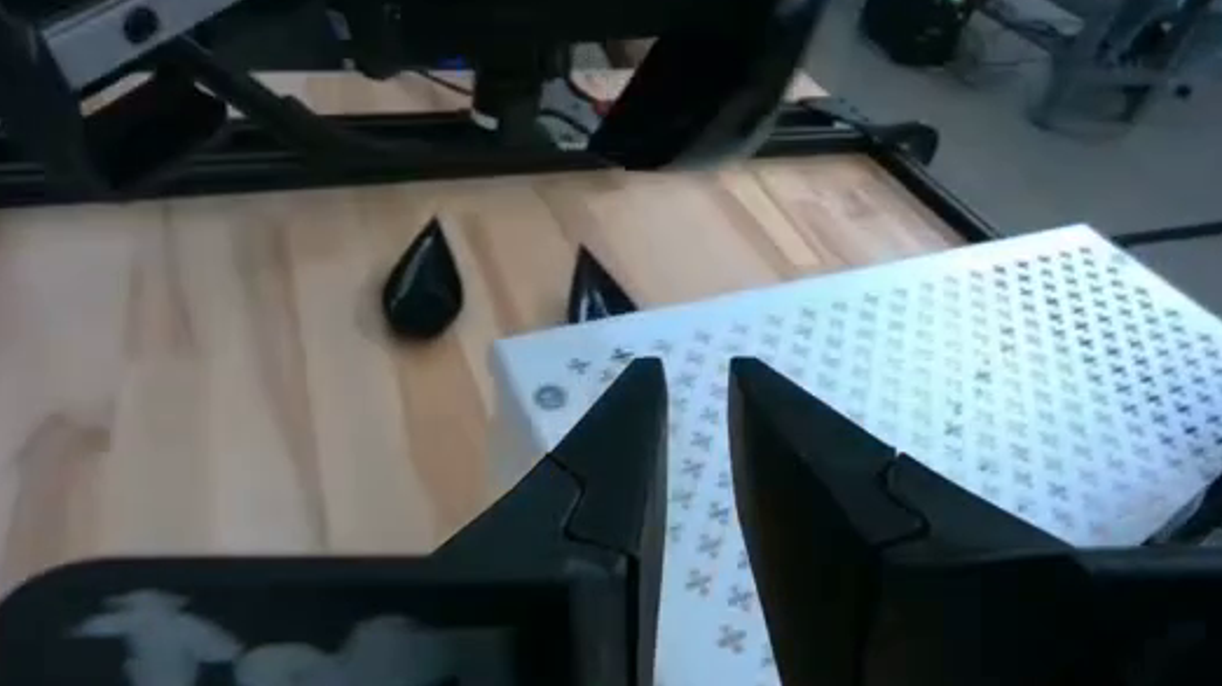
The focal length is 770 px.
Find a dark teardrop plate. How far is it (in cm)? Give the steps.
Location: (422, 289)
Endpoints: (390, 322), (453, 259)
Size in pixels = sqrt((453 - 390)**2 + (322 - 259)**2) = 89 px
Actual size ~ 5.6 cm
Depth = focal length * actual size / size in pixels = 770 * 5.6 / 89 = 48.4 cm
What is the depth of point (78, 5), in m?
0.117
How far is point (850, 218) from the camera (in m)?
0.657
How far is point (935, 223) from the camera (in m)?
0.677
